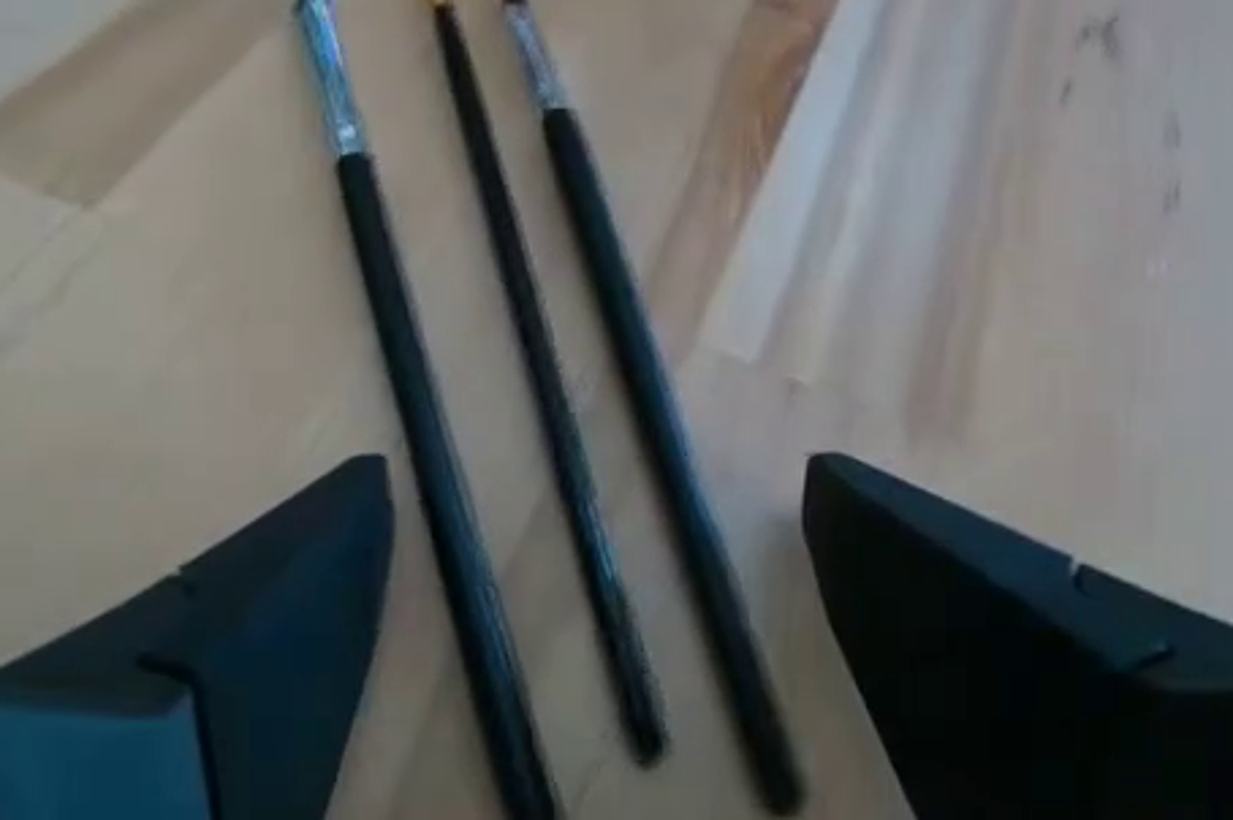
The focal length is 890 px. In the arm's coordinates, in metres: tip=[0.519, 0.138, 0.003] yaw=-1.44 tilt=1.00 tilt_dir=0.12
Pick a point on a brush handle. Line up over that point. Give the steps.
Brush handle: at (465, 566)
Where the gripper would land: (609, 507)
Error right in the picture: about -0.017 m
Error up in the picture: about -0.009 m
Picture right, in the arm's axes = (cos(yaw), sin(yaw)) = (cos(-1.44), sin(-1.44)) = (0.130, -0.991)
Picture up, in the arm's axes = (-sin(yaw), cos(yaw)) = (0.991, 0.130)
Move = error right * picture right + error up * picture up = -0.017 * (0.130, -0.991) + (-0.009) * (0.991, 0.130) = (-0.011, 0.016) m
Goal = tip + move = (0.519, 0.138) + (-0.011, 0.016) = (0.508, 0.154) m
Length of the move = sqrt((-0.011)^2 + 0.016^2) = 0.019 m
Already lined up (within 0.02 m)? 0.019 < 0.02, so yes
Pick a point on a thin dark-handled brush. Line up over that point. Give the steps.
Thin dark-handled brush: at (615, 625)
Where the gripper would land: (609, 507)
Error right in the picture: about 0.000 m
Error up in the picture: about -0.015 m
Picture right, in the arm's axes = (cos(yaw), sin(yaw)) = (cos(-1.44), sin(-1.44)) = (0.130, -0.991)
Picture up, in the arm's axes = (-sin(yaw), cos(yaw)) = (0.991, 0.130)
Move = error right * picture right + error up * picture up = 0.000 * (0.130, -0.991) + (-0.015) * (0.991, 0.130) = (-0.015, -0.002) m
Goal = tip + move = (0.519, 0.138) + (-0.015, -0.002) = (0.504, 0.136) m
Length of the move = sqrt((-0.015)^2 + (-0.002)^2) = 0.015 m
Already lined up (within 0.02 m)? 0.015 < 0.02, so yes
